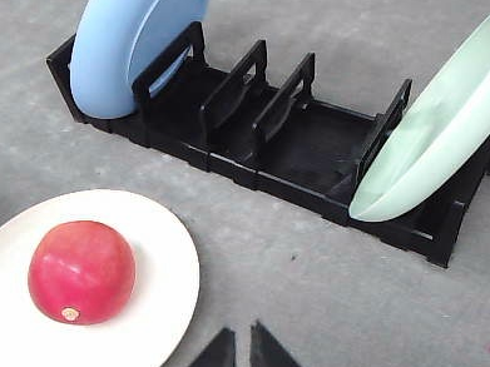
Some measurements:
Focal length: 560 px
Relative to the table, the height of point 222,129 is 1.8 centimeters.
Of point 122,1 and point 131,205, point 131,205 is lower.
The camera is 39.8 centimeters above the table.
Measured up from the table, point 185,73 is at 2.6 centimeters.
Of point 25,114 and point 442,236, point 25,114 is lower.
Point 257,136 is 5.6 centimeters above the table.
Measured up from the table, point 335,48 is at 0.0 centimeters.
